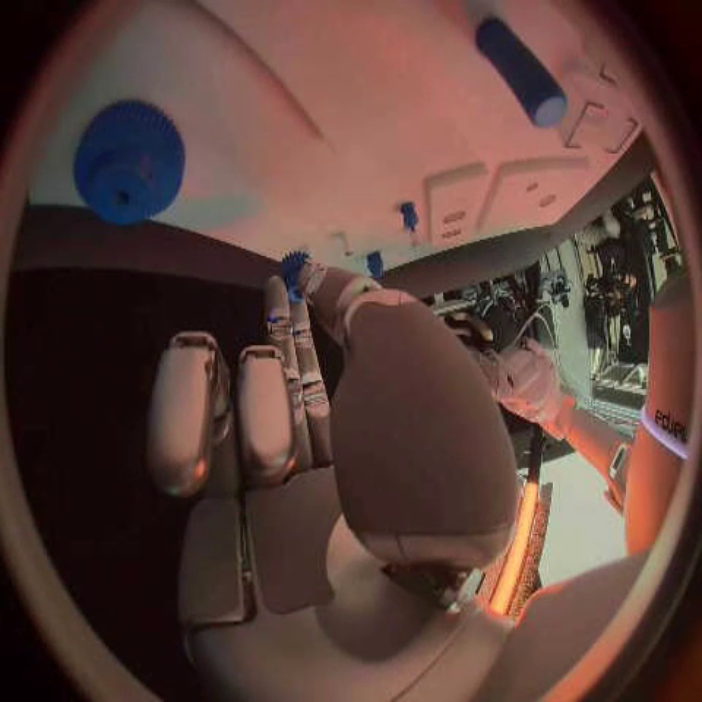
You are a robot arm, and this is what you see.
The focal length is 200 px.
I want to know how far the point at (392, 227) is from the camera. 7.8 inches.
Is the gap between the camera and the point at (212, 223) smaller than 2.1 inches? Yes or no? No.
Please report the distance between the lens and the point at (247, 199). 4.5 inches.
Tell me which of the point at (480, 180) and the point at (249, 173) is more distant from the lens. The point at (480, 180).
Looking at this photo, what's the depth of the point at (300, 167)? 4.0 inches.
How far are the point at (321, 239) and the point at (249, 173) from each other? 4.1 inches.
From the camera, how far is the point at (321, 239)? 7.6 inches.
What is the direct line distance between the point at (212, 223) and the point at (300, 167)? 3.0 inches.
